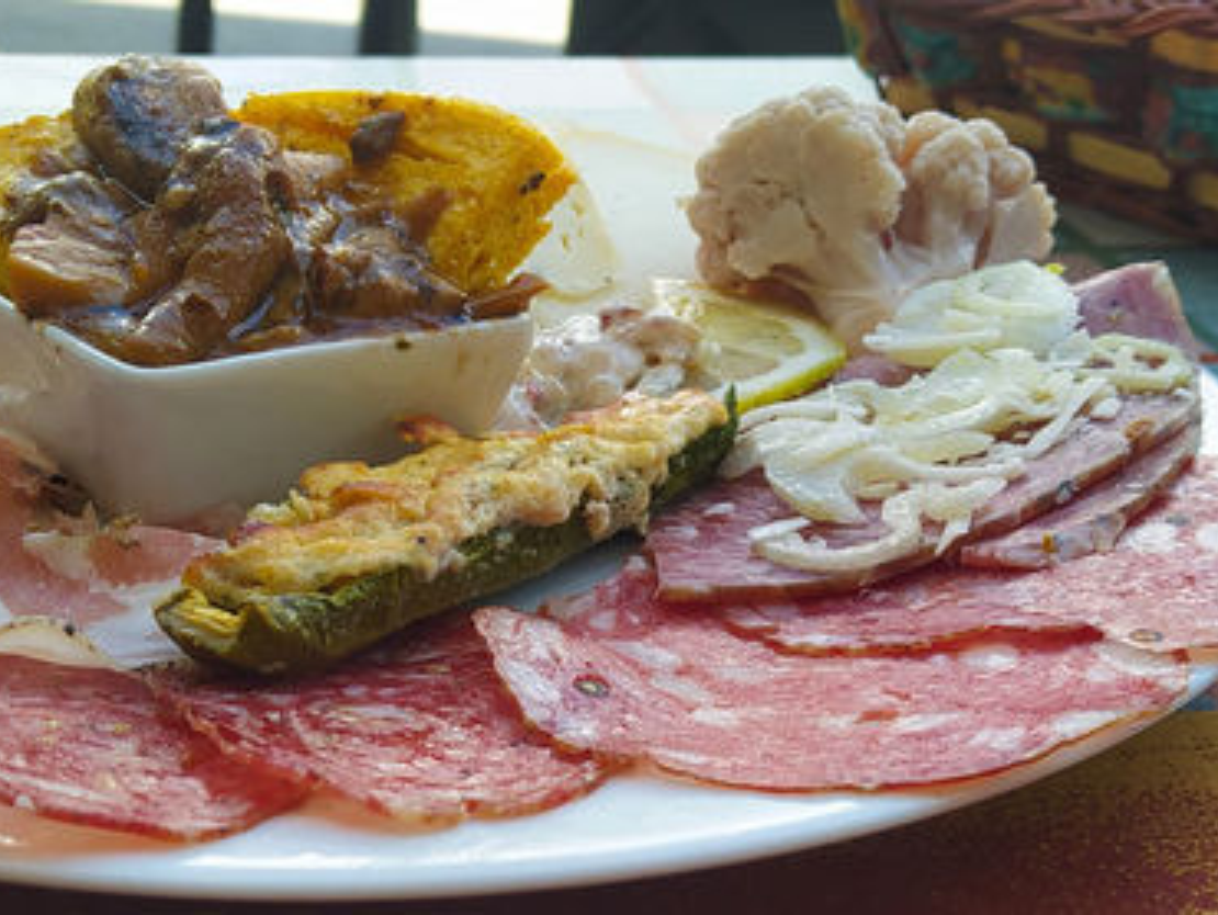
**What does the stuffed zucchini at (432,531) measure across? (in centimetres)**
2.6 centimetres

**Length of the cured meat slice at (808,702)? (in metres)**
0.094 metres

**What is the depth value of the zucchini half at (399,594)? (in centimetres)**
38.1 centimetres

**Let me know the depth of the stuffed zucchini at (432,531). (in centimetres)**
39.0 centimetres

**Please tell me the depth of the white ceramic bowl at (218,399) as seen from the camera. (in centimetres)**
42.4 centimetres

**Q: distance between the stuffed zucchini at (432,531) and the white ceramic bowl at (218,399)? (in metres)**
0.053 metres

